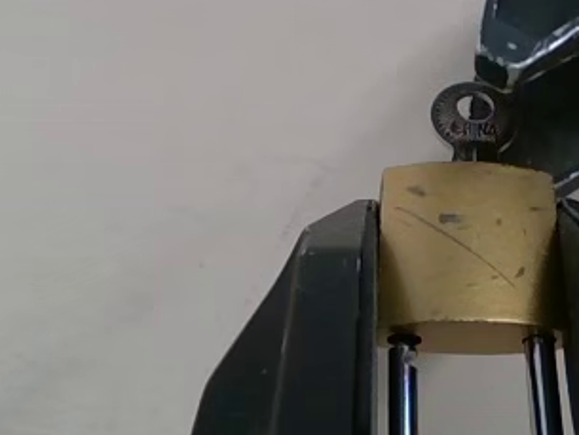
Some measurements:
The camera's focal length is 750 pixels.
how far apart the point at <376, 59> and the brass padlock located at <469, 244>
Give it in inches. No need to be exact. Somewhere around 6 inches.
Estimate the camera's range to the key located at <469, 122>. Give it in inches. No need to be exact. Around 4 inches.
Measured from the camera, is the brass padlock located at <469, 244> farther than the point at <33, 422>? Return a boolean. False
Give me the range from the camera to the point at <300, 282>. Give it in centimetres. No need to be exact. It's about 8 centimetres away.
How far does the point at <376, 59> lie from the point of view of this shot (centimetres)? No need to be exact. The point at <376, 59> sits about 24 centimetres away.
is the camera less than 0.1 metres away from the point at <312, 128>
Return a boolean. False
